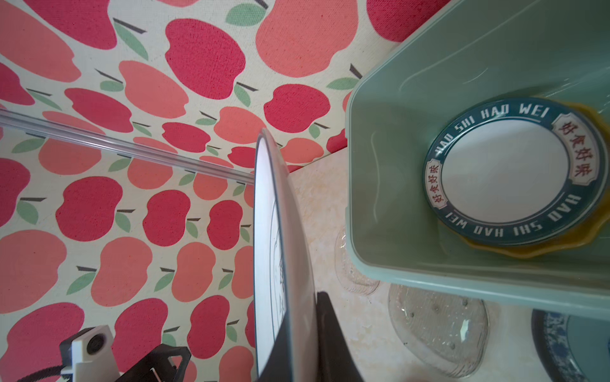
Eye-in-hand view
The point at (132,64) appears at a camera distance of 428 mm.
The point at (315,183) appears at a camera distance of 713 mm.
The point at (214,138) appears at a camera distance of 673 mm.
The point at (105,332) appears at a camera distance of 300 mm.
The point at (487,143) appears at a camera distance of 302 mm.
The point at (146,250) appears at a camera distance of 708 mm.
